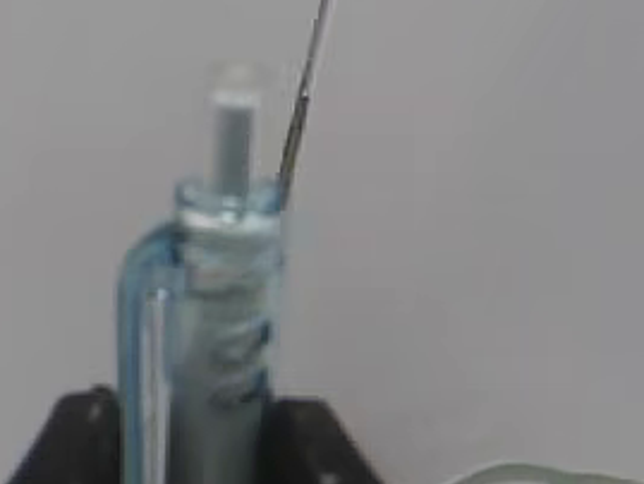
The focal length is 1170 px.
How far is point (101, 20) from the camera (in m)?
0.324
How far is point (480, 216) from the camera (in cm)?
44.1
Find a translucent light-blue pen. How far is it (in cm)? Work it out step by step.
Position in the image: (207, 430)
Opposite edges: (123, 424), (259, 433)
Size in the image = sqrt((259 - 123)^2 + (433 - 424)^2) = 136 px
Physical size: about 1.3 cm
Distance = focal length * physical size / size in the image = 1170 * 1.3 / 136 = 11.2 cm
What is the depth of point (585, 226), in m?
0.479
